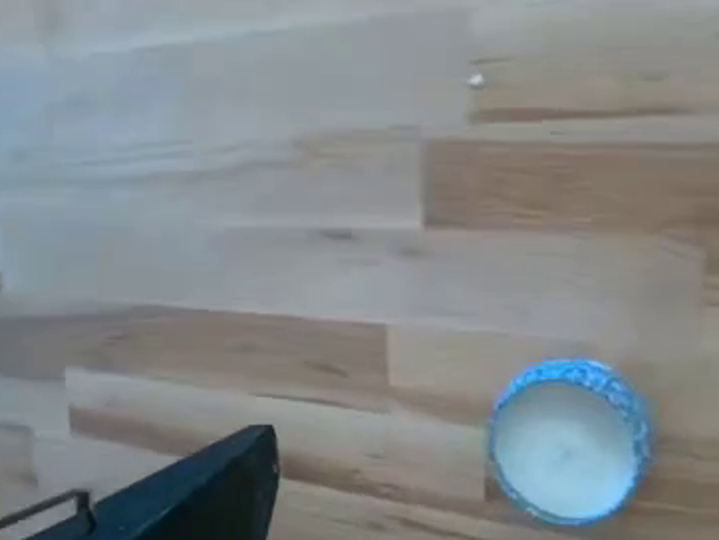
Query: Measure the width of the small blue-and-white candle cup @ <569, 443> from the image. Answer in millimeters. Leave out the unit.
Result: 63
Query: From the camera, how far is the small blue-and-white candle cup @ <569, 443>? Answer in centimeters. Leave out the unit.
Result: 24.9
